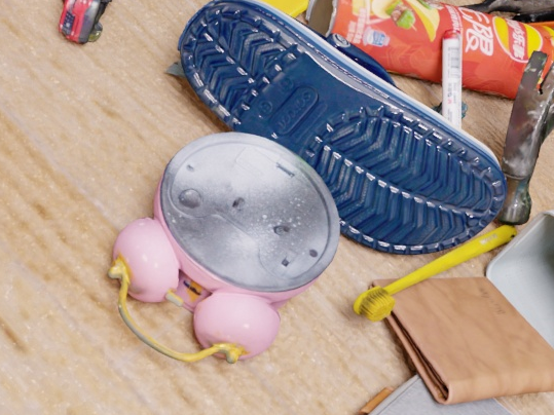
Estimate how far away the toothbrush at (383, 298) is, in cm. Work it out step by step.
Opposite edges: (358, 314), (504, 224)
Actual span parallel to the image plane ≈ 11.9 cm
Apparent span = √((504 − 358)² + (314 − 224)²) = 172 px
Focal length ≈ 940 px
Depth = focal length × actual span / apparent span = 940 × 11.9 / 172 = 65.0 cm
